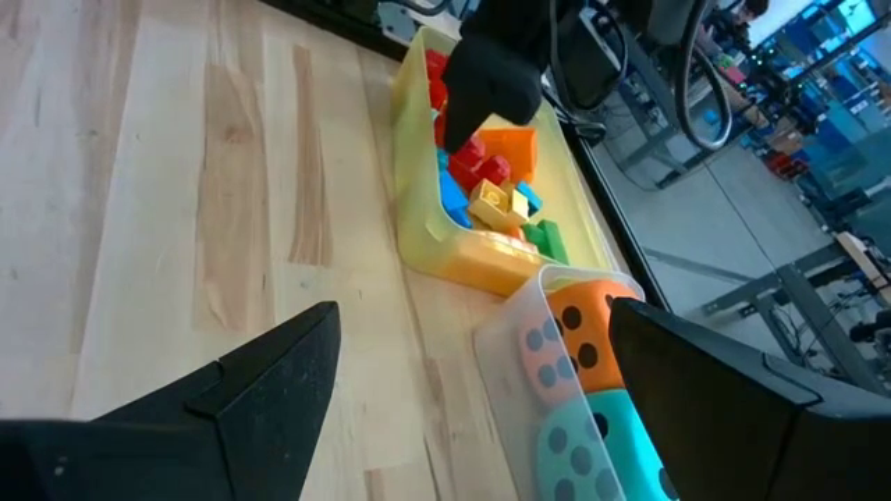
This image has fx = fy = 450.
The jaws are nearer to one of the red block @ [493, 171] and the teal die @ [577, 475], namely the teal die.
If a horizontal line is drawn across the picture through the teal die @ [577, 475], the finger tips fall above it.
